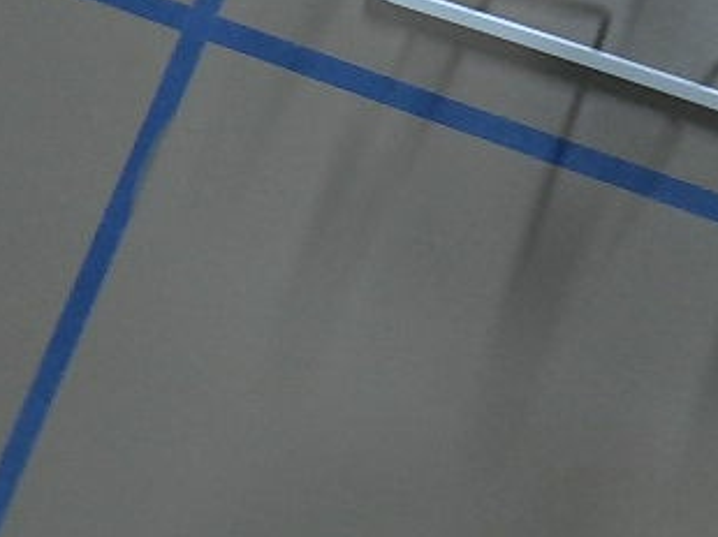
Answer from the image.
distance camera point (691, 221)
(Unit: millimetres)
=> 362 millimetres.
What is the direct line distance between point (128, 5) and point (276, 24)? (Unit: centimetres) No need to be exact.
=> 6 centimetres.
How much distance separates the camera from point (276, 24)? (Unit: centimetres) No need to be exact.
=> 40 centimetres.
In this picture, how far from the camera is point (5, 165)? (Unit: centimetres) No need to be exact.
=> 41 centimetres.
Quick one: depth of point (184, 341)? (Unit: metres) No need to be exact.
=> 0.39 metres.
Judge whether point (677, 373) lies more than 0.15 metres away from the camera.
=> Yep.
